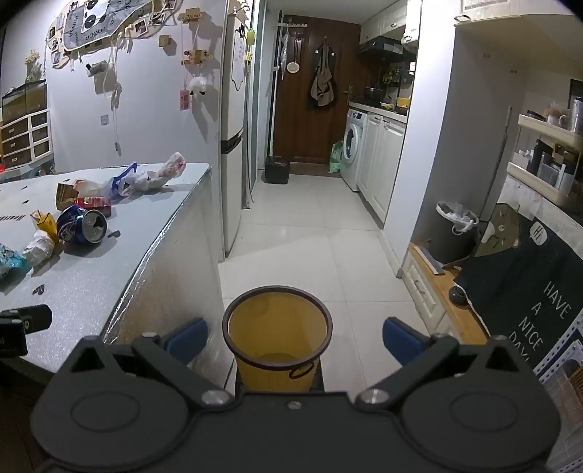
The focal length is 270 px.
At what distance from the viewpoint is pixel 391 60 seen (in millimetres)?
2363

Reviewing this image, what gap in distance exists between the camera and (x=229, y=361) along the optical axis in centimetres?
95.1

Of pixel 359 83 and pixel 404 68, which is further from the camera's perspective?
pixel 359 83

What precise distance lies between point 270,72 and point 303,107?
627mm

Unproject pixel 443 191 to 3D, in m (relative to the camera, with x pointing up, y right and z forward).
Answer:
(0.324, 0.781, 1.282)

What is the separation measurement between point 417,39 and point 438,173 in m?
0.975

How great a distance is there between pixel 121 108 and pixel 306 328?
1374mm

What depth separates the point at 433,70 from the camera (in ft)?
3.570

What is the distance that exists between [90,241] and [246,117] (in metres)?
1.604

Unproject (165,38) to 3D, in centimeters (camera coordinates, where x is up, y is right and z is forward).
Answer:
(101.5, -62.8, 86.2)

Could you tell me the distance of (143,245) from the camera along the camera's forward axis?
1.262 ft

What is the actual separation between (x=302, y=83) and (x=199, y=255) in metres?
2.960

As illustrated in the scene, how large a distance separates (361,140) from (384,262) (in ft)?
4.456

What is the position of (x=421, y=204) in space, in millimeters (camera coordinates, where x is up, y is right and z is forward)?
(261, 672, 1362)

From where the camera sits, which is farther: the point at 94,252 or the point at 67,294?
the point at 94,252

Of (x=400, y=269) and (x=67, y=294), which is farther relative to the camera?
(x=400, y=269)

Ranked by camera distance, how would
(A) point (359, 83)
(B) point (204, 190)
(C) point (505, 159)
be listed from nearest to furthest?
1. (B) point (204, 190)
2. (C) point (505, 159)
3. (A) point (359, 83)

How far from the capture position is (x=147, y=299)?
360 mm

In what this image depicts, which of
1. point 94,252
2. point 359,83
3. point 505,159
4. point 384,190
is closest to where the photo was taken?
point 94,252

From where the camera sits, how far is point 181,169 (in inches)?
22.13

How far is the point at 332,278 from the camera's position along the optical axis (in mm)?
1570

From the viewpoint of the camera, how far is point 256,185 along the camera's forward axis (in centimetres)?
266.8

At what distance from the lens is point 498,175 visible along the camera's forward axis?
3.610 ft
